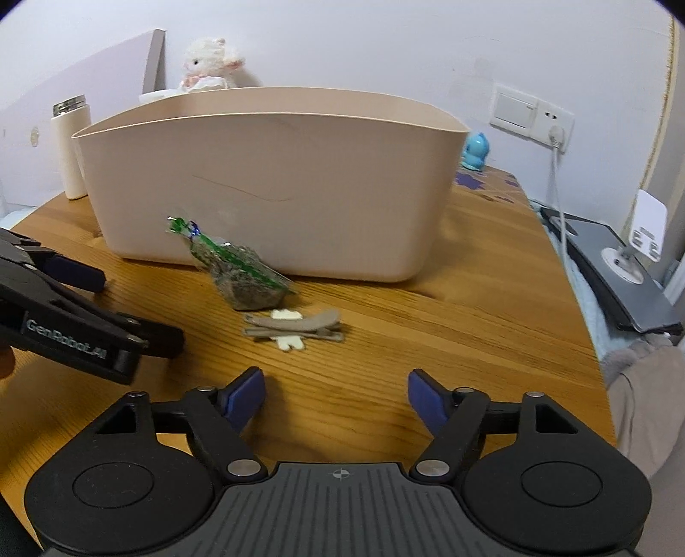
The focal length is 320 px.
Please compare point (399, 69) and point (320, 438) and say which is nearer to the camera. point (320, 438)
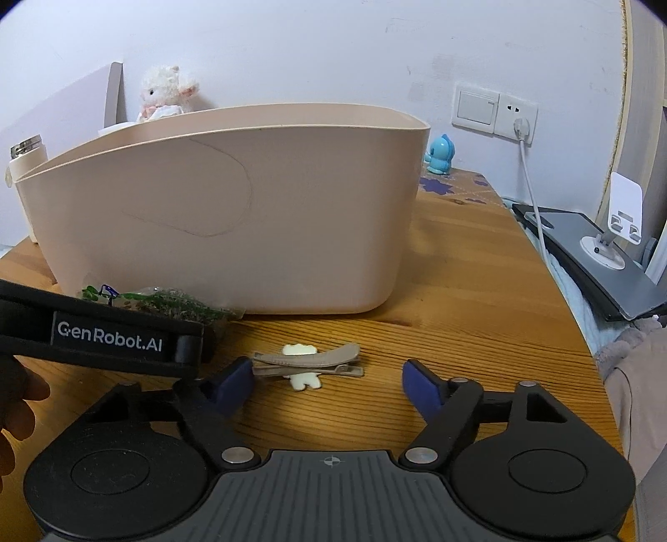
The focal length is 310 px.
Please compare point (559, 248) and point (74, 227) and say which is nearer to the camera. point (74, 227)
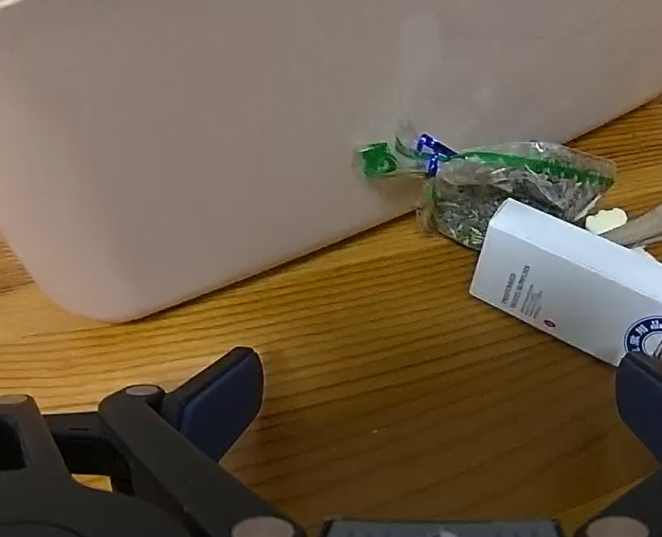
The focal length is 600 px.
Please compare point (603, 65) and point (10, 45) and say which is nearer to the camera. point (10, 45)
